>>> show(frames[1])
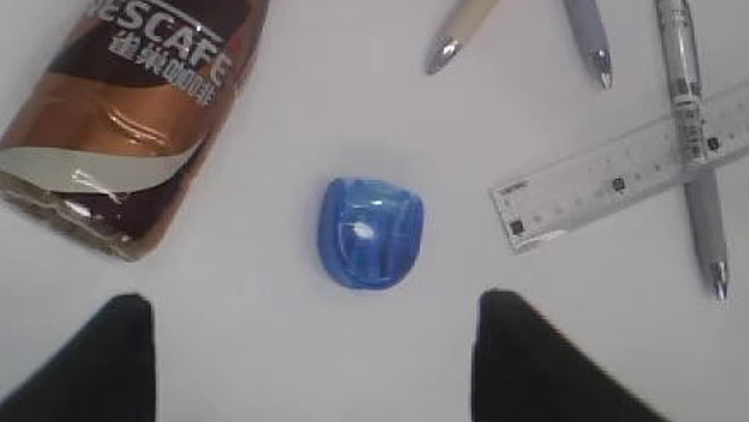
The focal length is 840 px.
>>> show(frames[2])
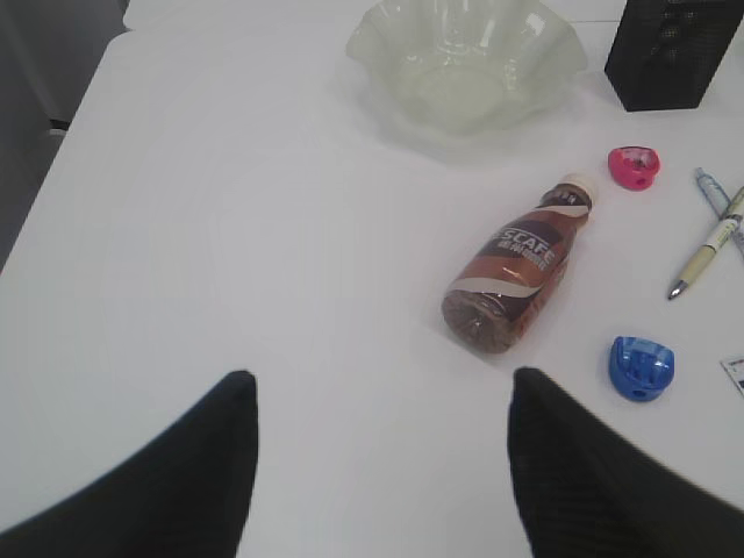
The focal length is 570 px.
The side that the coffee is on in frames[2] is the right.
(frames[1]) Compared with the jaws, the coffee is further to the left in the image.
